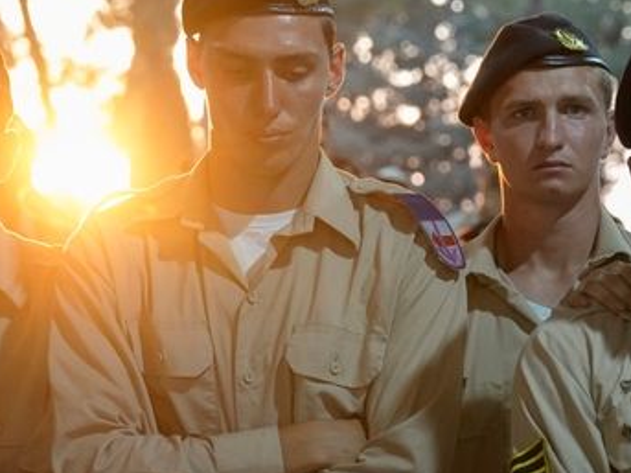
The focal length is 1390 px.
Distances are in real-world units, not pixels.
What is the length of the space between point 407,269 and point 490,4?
748 inches

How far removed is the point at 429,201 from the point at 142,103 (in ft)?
30.7

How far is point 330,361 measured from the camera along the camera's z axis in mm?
2772

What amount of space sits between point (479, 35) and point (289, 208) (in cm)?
1844

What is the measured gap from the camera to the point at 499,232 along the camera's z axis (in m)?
3.48

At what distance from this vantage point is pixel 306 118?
9.62ft

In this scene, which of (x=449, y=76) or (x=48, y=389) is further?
(x=449, y=76)

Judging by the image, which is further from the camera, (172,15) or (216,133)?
(172,15)

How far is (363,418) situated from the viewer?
2.81 m

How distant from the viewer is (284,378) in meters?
2.80

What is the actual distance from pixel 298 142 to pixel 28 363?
779 millimetres

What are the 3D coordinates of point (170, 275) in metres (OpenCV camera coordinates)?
(-0.30, 0.08, 2.92)

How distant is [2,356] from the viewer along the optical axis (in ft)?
10.1

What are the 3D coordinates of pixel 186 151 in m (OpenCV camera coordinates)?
(-1.00, -0.66, 11.00)

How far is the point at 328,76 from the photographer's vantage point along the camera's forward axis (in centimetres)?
302

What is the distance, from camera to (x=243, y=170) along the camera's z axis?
2.97m

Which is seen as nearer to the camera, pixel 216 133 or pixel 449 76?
pixel 216 133

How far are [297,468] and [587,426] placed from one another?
58cm

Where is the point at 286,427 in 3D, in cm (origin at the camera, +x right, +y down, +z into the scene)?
(-6, 38, 273)

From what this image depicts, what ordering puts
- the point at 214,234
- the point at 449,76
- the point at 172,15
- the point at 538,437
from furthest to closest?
the point at 449,76, the point at 172,15, the point at 214,234, the point at 538,437

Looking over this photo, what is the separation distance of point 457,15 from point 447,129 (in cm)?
177

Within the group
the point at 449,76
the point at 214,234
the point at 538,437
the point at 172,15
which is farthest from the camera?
the point at 449,76

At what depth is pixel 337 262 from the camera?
9.52ft
